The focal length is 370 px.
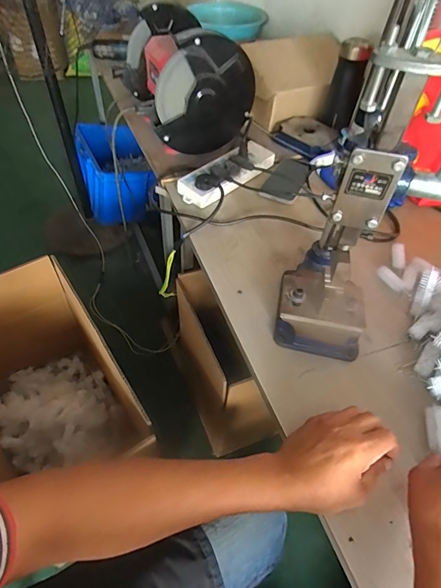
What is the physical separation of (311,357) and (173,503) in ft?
0.908

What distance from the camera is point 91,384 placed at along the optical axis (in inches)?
45.54

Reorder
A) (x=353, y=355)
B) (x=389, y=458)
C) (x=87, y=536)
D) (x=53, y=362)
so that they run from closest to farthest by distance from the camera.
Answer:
(x=87, y=536) → (x=389, y=458) → (x=353, y=355) → (x=53, y=362)

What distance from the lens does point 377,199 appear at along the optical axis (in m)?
0.393

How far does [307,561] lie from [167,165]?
3.449 ft

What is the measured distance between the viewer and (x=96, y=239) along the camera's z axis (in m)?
1.698

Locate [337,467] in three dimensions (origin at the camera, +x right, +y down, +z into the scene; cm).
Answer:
(11.6, 17.3, 37.7)

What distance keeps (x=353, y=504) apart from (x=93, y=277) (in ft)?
4.754

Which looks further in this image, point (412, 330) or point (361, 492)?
point (412, 330)

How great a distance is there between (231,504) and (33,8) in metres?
1.332

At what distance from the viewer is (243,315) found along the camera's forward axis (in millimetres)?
580

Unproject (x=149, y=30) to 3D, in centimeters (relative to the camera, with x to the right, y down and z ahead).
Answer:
(-17.3, -64.0, 88.2)

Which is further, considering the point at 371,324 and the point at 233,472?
the point at 371,324

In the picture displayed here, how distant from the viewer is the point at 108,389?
1153 millimetres

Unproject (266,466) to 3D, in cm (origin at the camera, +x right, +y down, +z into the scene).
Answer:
(4.7, 18.1, 39.4)

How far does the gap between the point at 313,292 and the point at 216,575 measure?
1.361 ft

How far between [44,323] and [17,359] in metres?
0.146

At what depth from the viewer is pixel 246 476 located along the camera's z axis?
377 mm

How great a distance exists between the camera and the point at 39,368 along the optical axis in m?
1.174

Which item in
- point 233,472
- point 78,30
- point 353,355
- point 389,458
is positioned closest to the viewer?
point 233,472

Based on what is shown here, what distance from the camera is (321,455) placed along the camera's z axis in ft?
1.276

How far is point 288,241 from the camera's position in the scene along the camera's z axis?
0.683 metres

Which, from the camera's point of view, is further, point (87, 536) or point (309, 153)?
point (309, 153)
